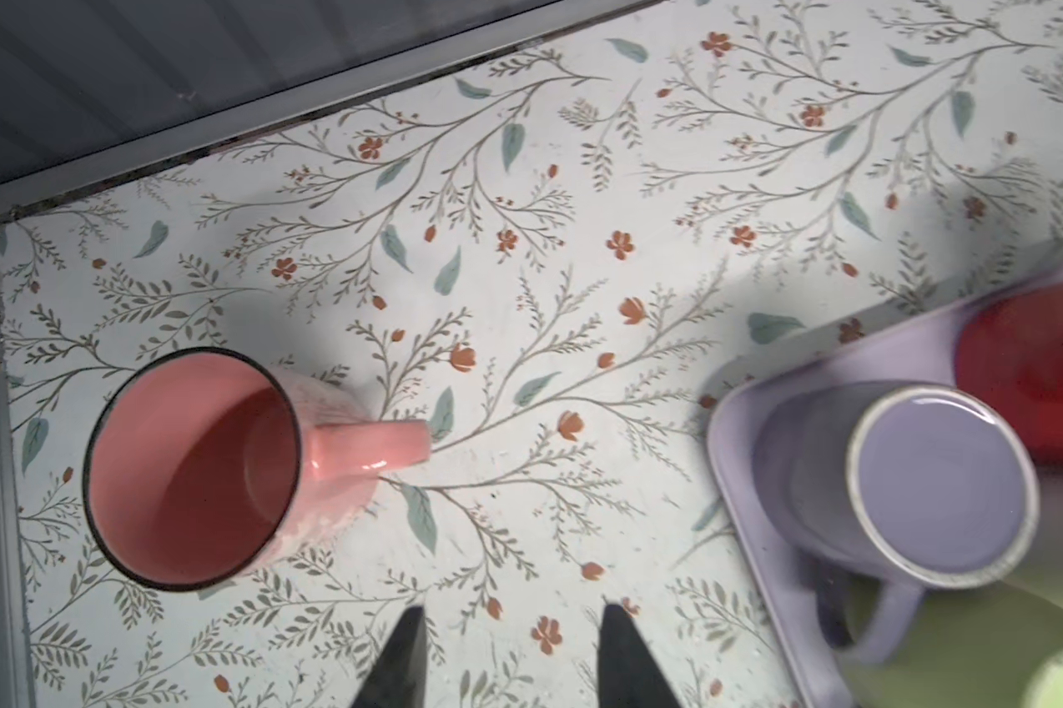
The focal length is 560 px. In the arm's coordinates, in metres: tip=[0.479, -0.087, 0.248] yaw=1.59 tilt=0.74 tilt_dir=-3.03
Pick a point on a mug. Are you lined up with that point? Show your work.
Mug: at (896, 482)
Where the gripper would land if lowered vertically: (542, 531)
Error right in the picture ≈ 0.146 m
Error up in the picture ≈ 0.023 m
Picture right, in the arm's axes = (cos(yaw), sin(yaw)) = (cos(1.59), sin(1.59)) = (-0.019, 1.000)
Picture up, in the arm's axes = (-sin(yaw), cos(yaw)) = (-1.000, -0.019)
Move = error right · picture right + error up · picture up = 0.146 · (-0.019, 1.000) + 0.023 · (-1.000, -0.019) = (-0.026, 0.146) m
Goal = tip + move = (0.479, -0.087) + (-0.026, 0.146) = (0.453, 0.059) m
Distance to move = √((-0.026)² + 0.146²) = 0.148 m
Lined up (within 0.02 m)? 0.148 ≥ 0.02, so no
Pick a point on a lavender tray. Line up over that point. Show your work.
Lavender tray: at (907, 350)
Where the gripper would land if lowered vertically: (542, 531)
Error right in the picture ≈ 0.210 m
Error up in the picture ≈ 0.090 m
Picture right, in the arm's axes = (cos(yaw), sin(yaw)) = (cos(1.59), sin(1.59)) = (-0.019, 1.000)
Picture up, in the arm's axes = (-sin(yaw), cos(yaw)) = (-1.000, -0.019)
Move = error right · picture right + error up · picture up = 0.210 · (-0.019, 1.000) + 0.090 · (-1.000, -0.019) = (-0.094, 0.208) m
Goal = tip + move = (0.479, -0.087) + (-0.094, 0.208) = (0.385, 0.121) m
Distance to move = √((-0.094)² + 0.208²) = 0.228 m
Lined up to begin with (within 0.02 m)? 0.228 ≥ 0.02, so no
